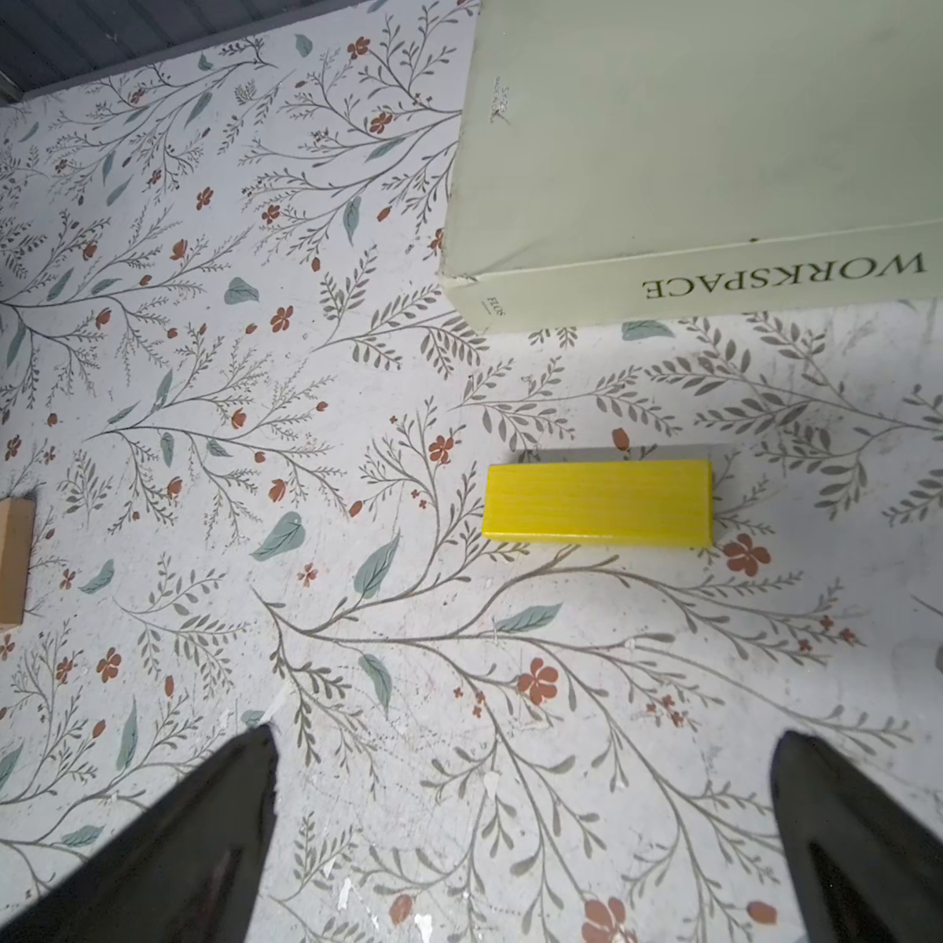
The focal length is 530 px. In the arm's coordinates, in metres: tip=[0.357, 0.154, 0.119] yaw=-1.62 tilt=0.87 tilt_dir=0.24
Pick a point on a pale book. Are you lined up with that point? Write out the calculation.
Pale book: pixel (778, 122)
Spot straight below the gripper: (630, 720)
Error right in the picture ~ 0.073 m
Error up in the picture ~ 0.191 m
Picture right, in the arm's axes = (cos(yaw), sin(yaw)) = (cos(-1.62), sin(-1.62)) = (-0.049, -0.999)
Picture up, in the arm's axes = (-sin(yaw), cos(yaw)) = (0.999, -0.049)
Move = error right * picture right + error up * picture up = 0.073 * (-0.049, -0.999) + 0.191 * (0.999, -0.049) = (0.187, -0.082) m
Goal = tip + move = (0.357, 0.154) + (0.187, -0.082) = (0.544, 0.072) m
Length of the move = sqrt(0.187**2 + (-0.082)**2) = 0.204 m
Lined up (within 0.02 m)? 0.204 >= 0.02, so no
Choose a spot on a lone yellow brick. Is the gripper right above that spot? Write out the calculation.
Lone yellow brick: pixel (599, 501)
Spot straight below the gripper: (630, 720)
Error right in the picture ~ -0.006 m
Error up in the picture ~ 0.073 m
Picture right, in the arm's axes = (cos(yaw), sin(yaw)) = (cos(-1.62), sin(-1.62)) = (-0.049, -0.999)
Picture up, in the arm's axes = (-sin(yaw), cos(yaw)) = (0.999, -0.049)
Move = error right * picture right + error up * picture up = -0.006 * (-0.049, -0.999) + 0.073 * (0.999, -0.049) = (0.073, 0.002) m
Goal = tip + move = (0.357, 0.154) + (0.073, 0.002) = (0.430, 0.156) m
Length of the move = sqrt(0.073**2 + 0.002**2) = 0.073 m
Lined up (within 0.02 m)? 0.073 >= 0.02, so no
